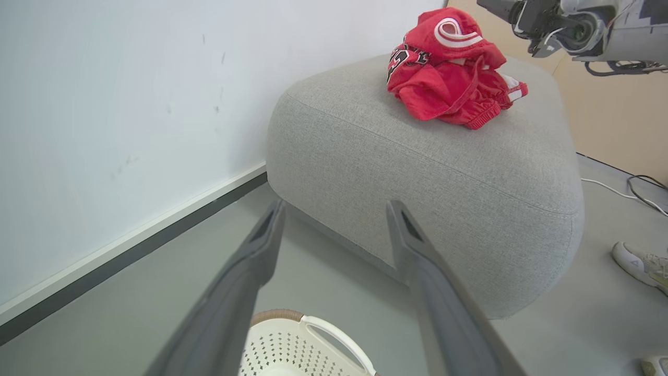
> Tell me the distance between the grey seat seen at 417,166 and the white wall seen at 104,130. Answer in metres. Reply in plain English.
Around 0.474 metres.
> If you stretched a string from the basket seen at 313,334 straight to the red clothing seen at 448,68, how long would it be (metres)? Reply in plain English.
My estimate is 0.436 metres.
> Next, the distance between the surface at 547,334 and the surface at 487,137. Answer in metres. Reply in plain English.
It's about 0.470 metres.
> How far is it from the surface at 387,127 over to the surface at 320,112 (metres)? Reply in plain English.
About 0.116 metres apart.
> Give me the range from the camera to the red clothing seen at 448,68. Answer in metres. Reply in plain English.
0.373 metres from the camera.
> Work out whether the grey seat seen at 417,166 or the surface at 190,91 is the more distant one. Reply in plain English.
the surface at 190,91
